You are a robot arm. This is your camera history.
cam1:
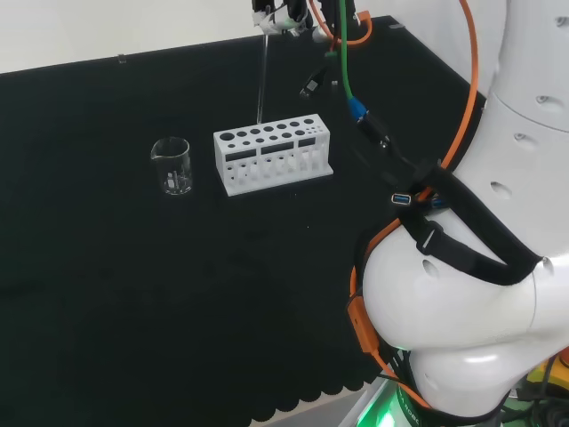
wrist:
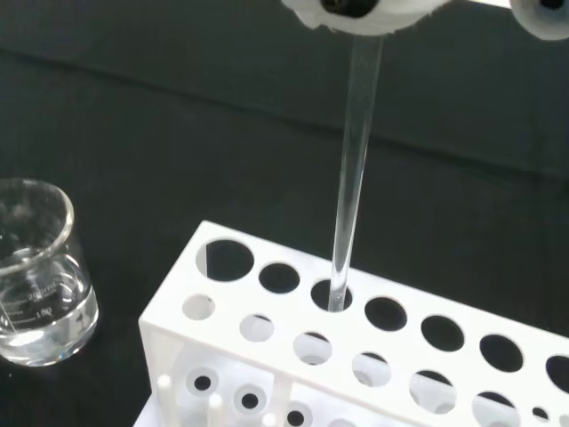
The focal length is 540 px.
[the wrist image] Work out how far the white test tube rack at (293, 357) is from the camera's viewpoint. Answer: 25.5 cm
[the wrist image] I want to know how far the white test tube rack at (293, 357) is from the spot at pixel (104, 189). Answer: 25.2 cm
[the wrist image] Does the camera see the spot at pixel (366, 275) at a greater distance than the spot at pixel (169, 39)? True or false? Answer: false
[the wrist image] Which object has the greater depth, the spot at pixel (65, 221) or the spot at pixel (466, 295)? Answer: the spot at pixel (466, 295)
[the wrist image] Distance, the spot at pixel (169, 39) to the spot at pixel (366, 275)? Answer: 42.3 cm
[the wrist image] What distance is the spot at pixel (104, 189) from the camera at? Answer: 43.8 cm
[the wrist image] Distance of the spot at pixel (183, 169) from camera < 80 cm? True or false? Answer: true
